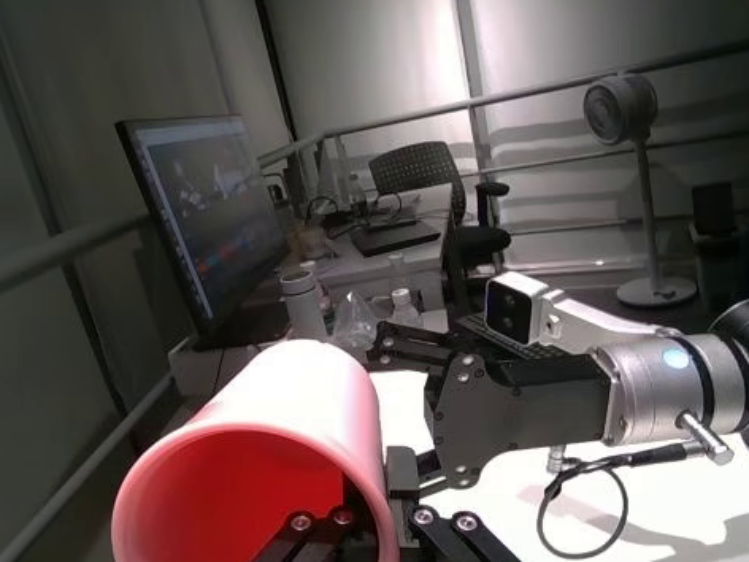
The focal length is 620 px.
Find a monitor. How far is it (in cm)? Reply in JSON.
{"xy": [200, 219], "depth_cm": 115.8}
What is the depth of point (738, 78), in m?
2.769
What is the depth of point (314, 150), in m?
3.255
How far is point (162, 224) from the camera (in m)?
1.000
